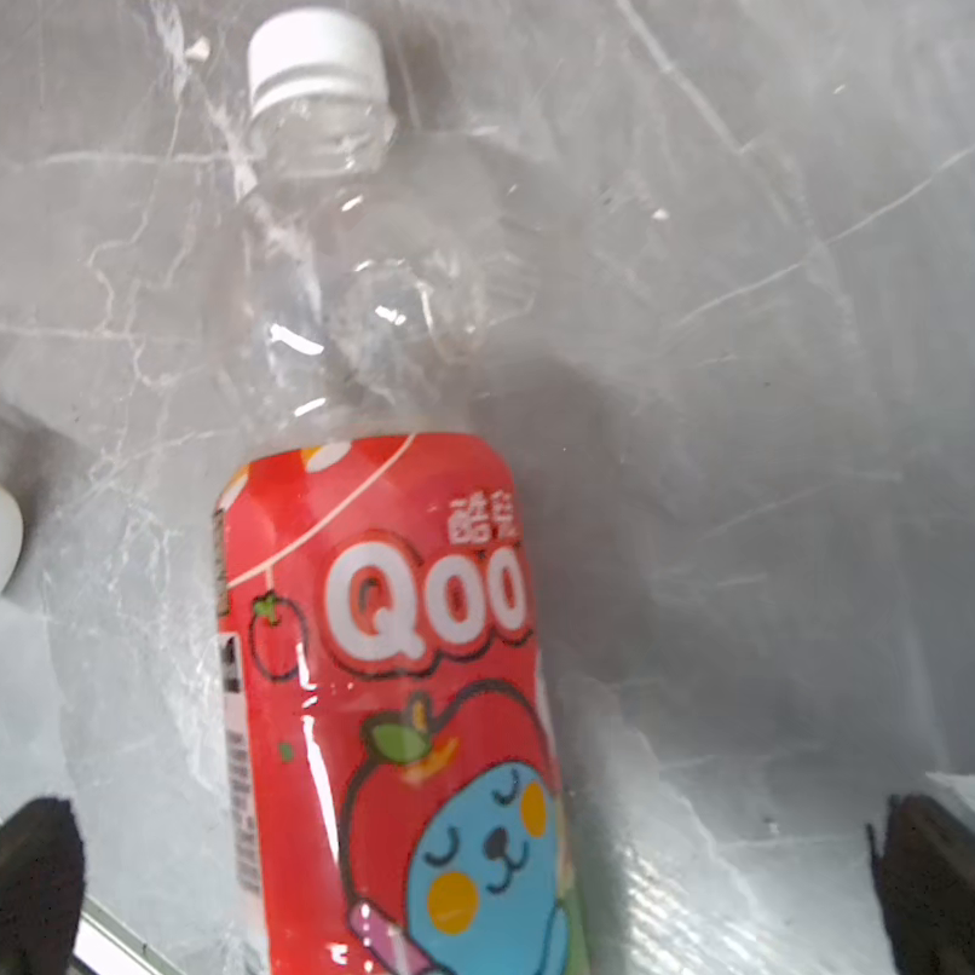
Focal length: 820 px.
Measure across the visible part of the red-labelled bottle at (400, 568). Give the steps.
Actual size ≈ 5.5 cm
Edge pixels: (218, 583), (525, 559)
Size in pixels = sqrt((525 - 218)^2 + (583 - 559)^2) = 308 px
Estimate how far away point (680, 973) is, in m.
0.168
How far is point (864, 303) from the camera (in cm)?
17.7
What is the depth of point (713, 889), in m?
0.169
